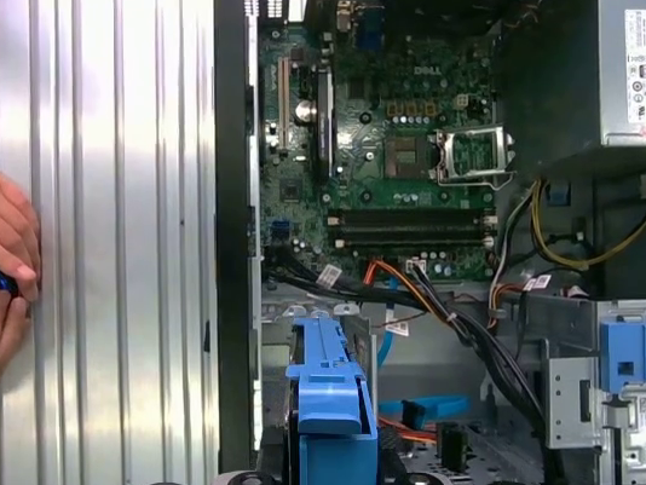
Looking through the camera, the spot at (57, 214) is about 44.6 cm away.
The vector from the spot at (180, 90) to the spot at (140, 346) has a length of 25.1 cm.
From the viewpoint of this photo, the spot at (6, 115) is 44.4 cm away.
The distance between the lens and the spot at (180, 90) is 46.5 cm.
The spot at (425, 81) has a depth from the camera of 47.0 cm.
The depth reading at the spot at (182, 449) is 44.7 cm.
